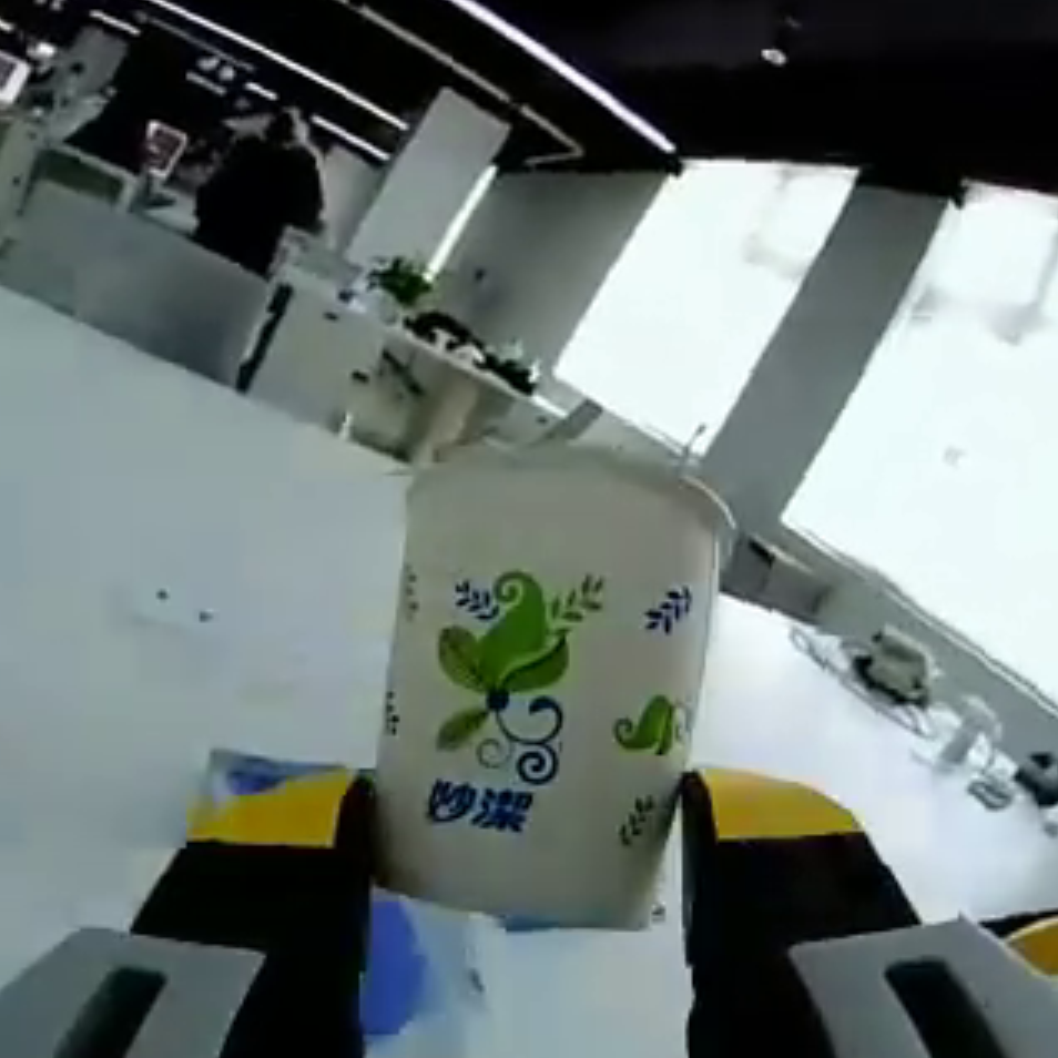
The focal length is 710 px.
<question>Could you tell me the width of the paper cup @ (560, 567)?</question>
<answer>About 5.0 centimetres.</answer>
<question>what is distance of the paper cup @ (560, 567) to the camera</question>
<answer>About 10.5 centimetres.</answer>
